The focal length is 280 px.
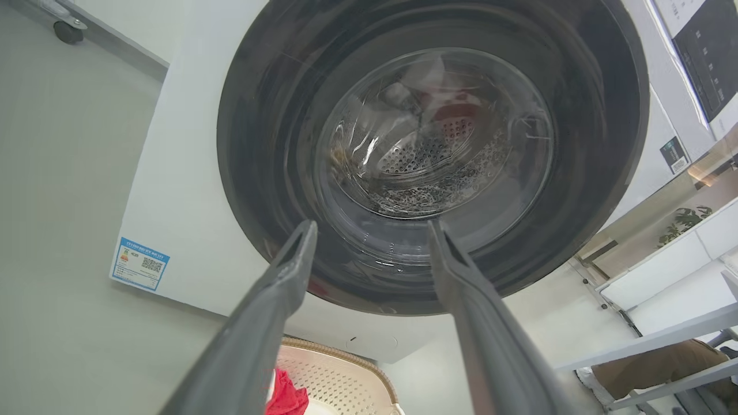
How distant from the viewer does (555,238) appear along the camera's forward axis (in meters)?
0.39

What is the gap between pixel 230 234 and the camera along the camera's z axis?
16.47 inches

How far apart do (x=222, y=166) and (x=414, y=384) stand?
714 millimetres

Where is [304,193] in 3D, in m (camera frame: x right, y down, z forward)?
(-0.088, -0.036, 0.375)

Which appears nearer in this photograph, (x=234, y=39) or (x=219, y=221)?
(x=234, y=39)

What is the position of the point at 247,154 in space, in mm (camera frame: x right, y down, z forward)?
(-140, -75, 319)

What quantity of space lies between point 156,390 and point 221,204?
0.31 meters

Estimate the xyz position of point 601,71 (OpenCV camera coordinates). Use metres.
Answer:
(0.213, -0.139, 0.253)

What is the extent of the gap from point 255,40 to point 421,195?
0.944 feet

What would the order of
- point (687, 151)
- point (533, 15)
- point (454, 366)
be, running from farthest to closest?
point (454, 366), point (687, 151), point (533, 15)

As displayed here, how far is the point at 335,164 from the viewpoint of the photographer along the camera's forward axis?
1.237 feet

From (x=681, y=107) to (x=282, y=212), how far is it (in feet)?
1.58

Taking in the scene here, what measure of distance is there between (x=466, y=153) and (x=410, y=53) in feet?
0.54

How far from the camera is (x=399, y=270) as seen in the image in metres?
0.45

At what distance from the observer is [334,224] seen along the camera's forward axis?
1.352 feet

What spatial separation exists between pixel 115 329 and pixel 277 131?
42.9cm

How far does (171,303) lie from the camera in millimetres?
515

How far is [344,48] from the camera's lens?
26.2 centimetres

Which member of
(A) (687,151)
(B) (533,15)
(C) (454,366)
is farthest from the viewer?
(C) (454,366)

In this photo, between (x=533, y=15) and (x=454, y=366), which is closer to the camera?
(x=533, y=15)

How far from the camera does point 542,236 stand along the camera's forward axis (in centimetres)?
39.5

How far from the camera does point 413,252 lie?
452 mm

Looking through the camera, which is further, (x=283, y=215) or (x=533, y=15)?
(x=283, y=215)
